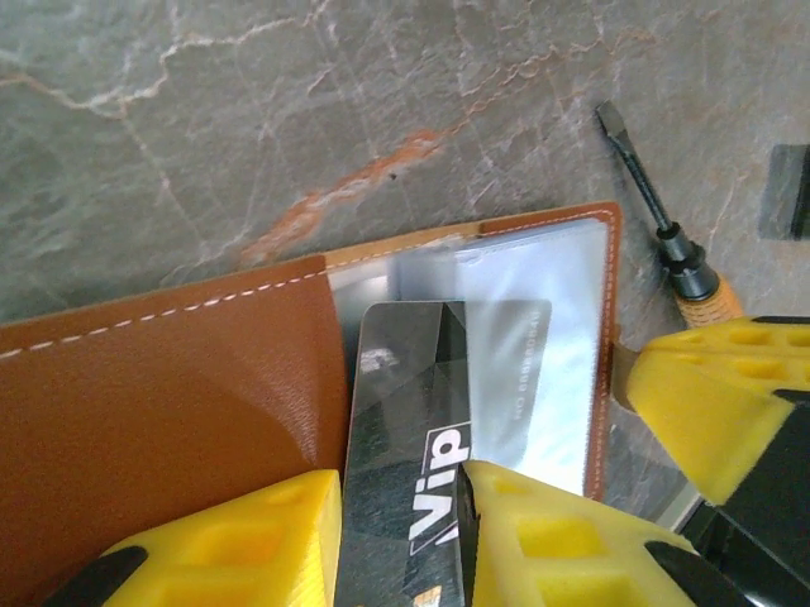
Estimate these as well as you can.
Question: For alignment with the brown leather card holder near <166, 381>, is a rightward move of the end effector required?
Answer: Nope.

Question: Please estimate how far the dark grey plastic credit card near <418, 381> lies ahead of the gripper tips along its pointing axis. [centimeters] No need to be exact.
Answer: 1 centimeter.

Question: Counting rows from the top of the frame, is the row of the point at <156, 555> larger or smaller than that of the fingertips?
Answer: The row number is larger for the point at <156, 555>.

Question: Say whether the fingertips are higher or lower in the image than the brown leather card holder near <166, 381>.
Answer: In the image, the fingertips appear lower than the brown leather card holder near <166, 381>.

